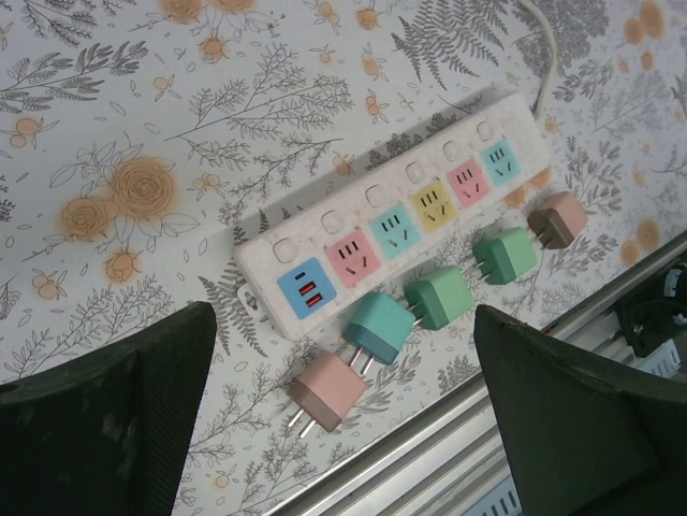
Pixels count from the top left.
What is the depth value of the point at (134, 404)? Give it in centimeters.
9.4 cm.
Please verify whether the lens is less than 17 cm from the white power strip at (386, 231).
No.
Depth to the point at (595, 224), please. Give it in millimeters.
455 mm.
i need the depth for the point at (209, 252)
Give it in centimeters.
30.9 cm.
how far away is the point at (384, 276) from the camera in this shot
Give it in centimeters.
32.6 cm.
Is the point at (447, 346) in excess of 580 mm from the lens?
No.
